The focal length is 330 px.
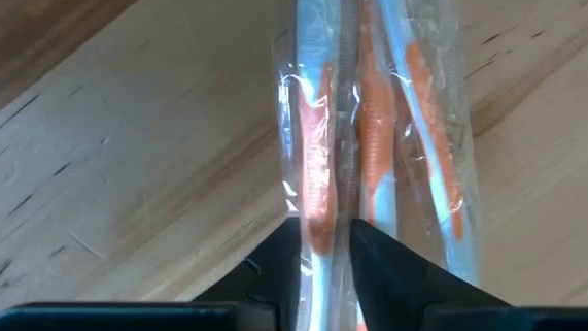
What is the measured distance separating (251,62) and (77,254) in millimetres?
84

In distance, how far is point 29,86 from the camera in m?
0.10

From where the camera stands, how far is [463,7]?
0.347 feet

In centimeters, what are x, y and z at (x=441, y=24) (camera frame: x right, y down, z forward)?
(4.6, -4.4, 10.4)

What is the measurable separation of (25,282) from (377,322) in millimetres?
113

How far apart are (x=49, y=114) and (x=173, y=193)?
0.140 feet

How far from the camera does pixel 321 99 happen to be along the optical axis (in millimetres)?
98

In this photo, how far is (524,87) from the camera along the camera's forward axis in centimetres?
11.2

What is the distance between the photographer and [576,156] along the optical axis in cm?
11.9

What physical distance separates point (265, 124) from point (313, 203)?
0.03 meters

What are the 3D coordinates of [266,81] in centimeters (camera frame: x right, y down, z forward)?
(-0.9, -2.6, 10.4)

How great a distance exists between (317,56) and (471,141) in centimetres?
6.1

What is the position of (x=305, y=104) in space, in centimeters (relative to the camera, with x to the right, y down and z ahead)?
(0.3, -1.8, 10.0)

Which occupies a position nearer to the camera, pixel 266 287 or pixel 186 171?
pixel 266 287

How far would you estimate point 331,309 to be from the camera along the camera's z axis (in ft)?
0.35

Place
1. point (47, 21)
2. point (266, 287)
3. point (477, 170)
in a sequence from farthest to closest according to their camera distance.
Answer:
point (477, 170), point (47, 21), point (266, 287)

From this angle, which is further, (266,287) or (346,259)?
(346,259)

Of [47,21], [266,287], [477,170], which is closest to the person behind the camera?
[266,287]

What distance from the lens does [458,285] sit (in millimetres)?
62

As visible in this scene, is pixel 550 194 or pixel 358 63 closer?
pixel 358 63

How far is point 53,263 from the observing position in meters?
0.11

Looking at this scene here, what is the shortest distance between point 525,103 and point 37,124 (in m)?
0.16

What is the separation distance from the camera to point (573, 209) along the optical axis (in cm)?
12.3
